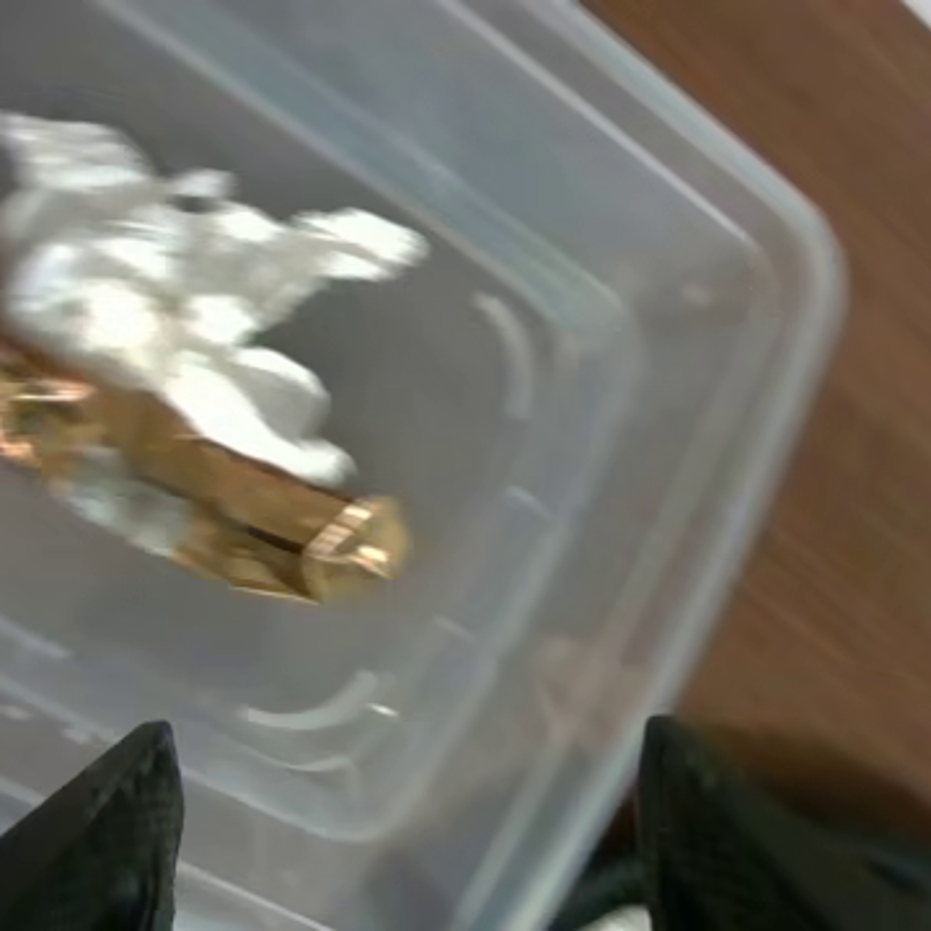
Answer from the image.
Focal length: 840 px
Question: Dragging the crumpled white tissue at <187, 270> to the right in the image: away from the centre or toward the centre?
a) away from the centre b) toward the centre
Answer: b

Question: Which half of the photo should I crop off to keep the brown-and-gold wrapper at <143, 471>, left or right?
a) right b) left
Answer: a

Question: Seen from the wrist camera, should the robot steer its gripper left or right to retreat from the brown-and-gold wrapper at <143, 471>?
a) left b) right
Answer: b

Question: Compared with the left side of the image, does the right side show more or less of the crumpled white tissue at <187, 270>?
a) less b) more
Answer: a

